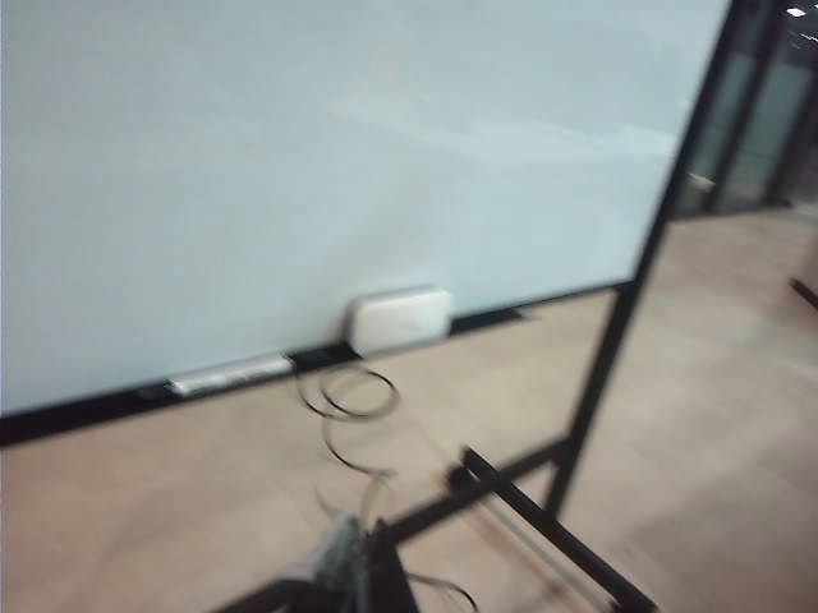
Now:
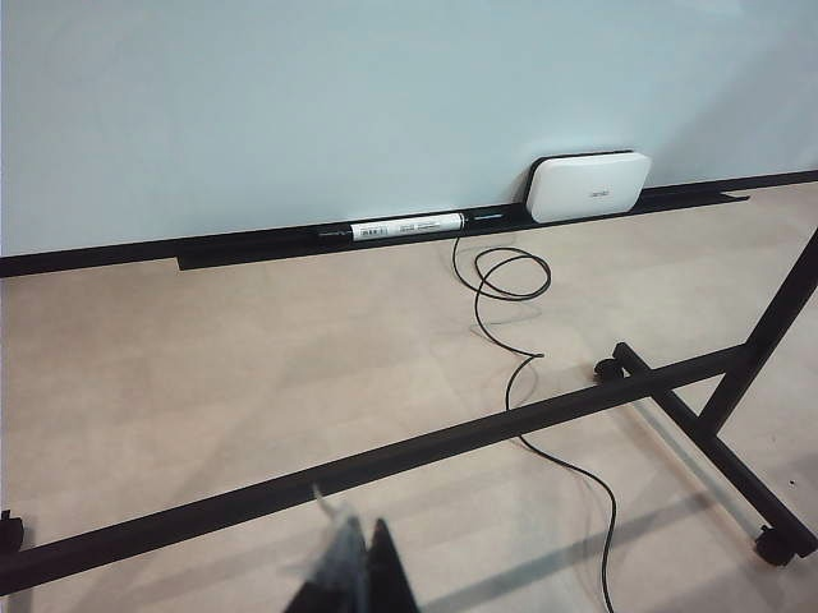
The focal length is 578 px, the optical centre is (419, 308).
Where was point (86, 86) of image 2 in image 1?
out of view
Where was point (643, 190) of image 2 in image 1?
[450, 317]
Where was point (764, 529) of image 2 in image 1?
[613, 606]
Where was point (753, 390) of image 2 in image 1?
[583, 473]
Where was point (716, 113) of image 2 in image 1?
[495, 249]
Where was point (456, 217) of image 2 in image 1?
[284, 362]
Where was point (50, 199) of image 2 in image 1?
out of view
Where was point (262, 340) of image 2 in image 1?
[86, 504]
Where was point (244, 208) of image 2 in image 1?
[58, 378]
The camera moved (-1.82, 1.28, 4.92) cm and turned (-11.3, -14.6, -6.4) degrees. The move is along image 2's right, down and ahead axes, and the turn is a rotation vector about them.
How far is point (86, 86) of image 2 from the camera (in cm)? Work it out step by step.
Match in image 1: out of view, so can't triangulate
Depth ≈ 36.3 cm
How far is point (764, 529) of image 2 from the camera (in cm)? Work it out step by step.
Match in image 1: (613, 606)
Lens distortion: small
With the camera's turn undone = (613, 606) rotated by (11.3, 14.6, 6.4) degrees = (739, 526)
Disparity in x = 739 - 764 = -25 px
Pixels from centre = 739 - 419 = 320 px
Depth = (focal length * move right - pixels from centre * move ahead) / disparity = (578 * (-1.82) - 320 * 4.92) / (-25) = (-1051.96 - 1574.4) / (-25) = -2626.36 / (-25) = 105.1 cm
